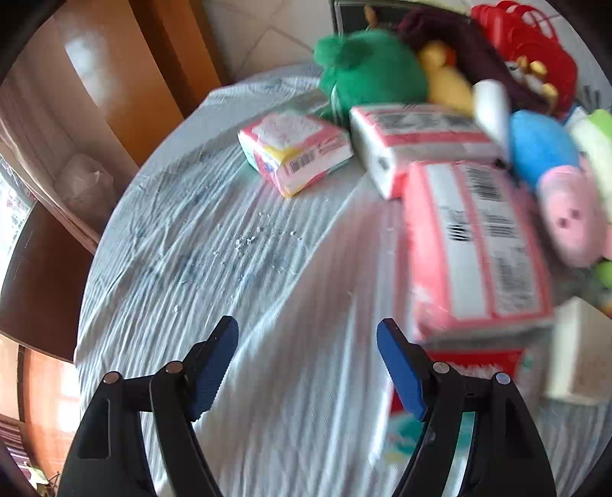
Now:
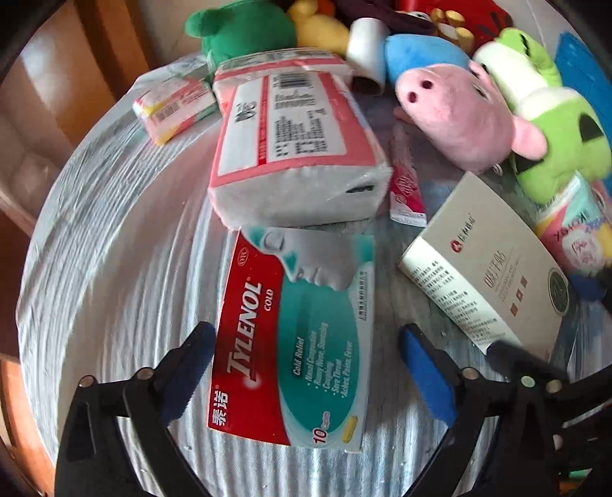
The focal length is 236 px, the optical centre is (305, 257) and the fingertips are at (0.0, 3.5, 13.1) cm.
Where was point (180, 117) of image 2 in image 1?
[315, 169]
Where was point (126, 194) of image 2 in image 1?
[252, 258]
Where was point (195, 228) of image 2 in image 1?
[370, 328]
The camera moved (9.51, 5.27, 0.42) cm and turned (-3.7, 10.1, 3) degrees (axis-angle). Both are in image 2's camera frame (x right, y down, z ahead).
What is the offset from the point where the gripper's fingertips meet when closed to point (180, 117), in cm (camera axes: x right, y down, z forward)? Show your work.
Match in image 1: (315, 169)
Lens distortion: too large to triangulate
Depth by eye ≈ 17.5 cm
Right of the camera ≈ -12.1 cm
Down from the camera ≈ -13.6 cm
Offset = (right, down, depth) - fingertips = (-12.1, -13.6, 17.5) - (0.0, 3.5, 13.1) = (-12.1, -17.1, 4.4) cm
Between the fingers? no
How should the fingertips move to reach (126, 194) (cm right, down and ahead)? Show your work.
Match in image 1: (252, 258)
Lens distortion: too large to triangulate
Depth by eye ≈ 16.9 cm
Right of the camera ≈ -17.0 cm
Down from the camera ≈ -6.0 cm
Offset = (right, down, depth) - fingertips = (-17.0, -6.0, 16.9) - (0.0, 3.5, 13.1) = (-17.0, -9.5, 3.8) cm
Between the fingers? no
